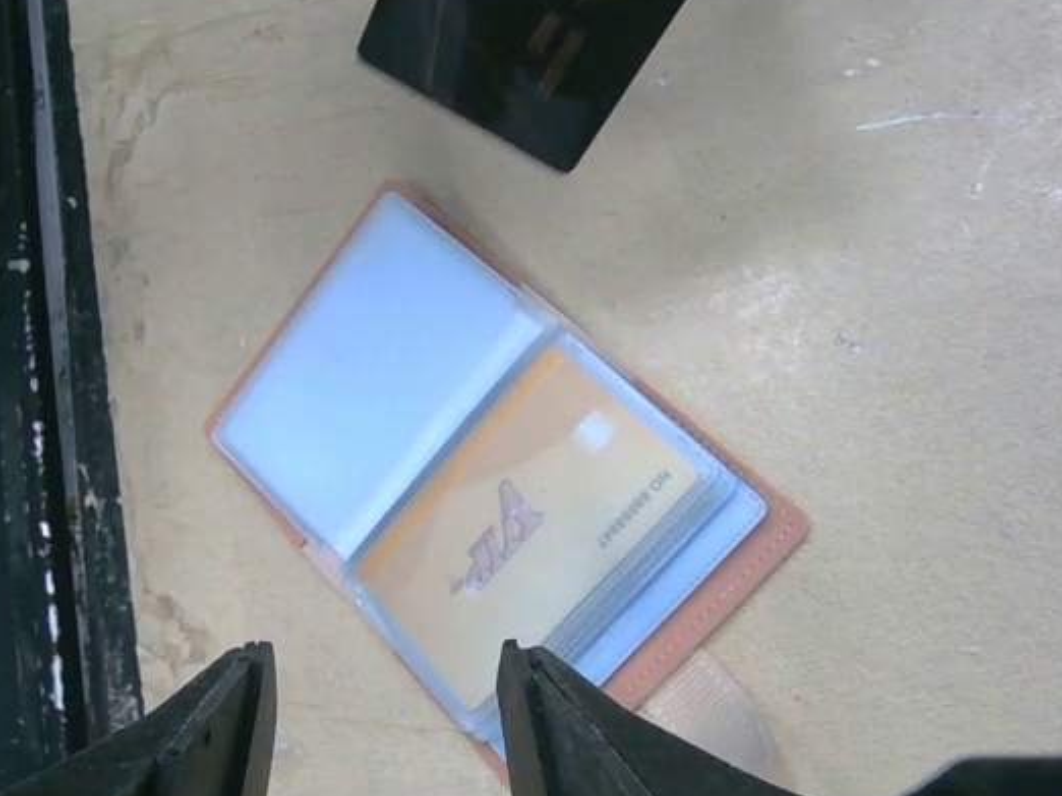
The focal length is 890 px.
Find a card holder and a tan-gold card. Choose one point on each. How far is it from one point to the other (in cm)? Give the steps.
Card holder: pixel (495, 489), depth ≈ 23.8 cm
Tan-gold card: pixel (554, 485), depth ≈ 23.1 cm
Difference in the image plane ≈ 1.5 cm
Depth difference = 23.8 - 23.1 = 0.7 cm
Total distance = √(difference in the image plane² + depth difference²) = √(1.5² + 0.7²) = 1.7 cm
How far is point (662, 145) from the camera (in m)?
0.243
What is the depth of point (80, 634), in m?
0.322
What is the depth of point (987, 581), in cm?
19.6
